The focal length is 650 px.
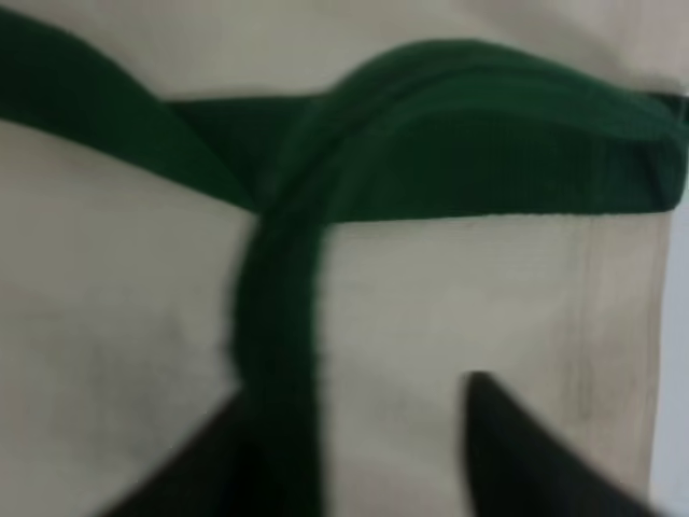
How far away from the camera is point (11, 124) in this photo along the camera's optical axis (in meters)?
0.208

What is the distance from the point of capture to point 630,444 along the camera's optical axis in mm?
304

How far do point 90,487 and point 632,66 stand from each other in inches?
10.38

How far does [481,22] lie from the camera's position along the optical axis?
0.803ft

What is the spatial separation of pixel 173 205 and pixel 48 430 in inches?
3.60

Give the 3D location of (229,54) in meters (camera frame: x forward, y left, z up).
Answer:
(0.224, 0.041, 0.071)

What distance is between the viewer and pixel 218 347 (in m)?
0.241

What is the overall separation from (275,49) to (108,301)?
10.5 cm

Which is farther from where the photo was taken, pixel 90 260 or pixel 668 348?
pixel 668 348

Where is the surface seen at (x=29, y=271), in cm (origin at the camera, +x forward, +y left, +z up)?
(21.9, 10.7, -0.3)

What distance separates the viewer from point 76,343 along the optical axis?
0.748 feet

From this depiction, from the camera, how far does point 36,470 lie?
23.7cm

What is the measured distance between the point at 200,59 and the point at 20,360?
0.391 ft

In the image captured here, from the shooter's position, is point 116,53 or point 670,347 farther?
point 670,347

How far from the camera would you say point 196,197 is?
227mm

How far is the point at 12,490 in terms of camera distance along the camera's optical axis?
23.8cm

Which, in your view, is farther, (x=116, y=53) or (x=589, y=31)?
(x=589, y=31)

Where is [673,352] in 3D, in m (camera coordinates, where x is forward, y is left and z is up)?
(0.301, -0.148, -0.041)

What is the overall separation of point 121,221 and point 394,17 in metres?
0.120

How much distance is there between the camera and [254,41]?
0.225m

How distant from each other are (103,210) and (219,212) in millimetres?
38
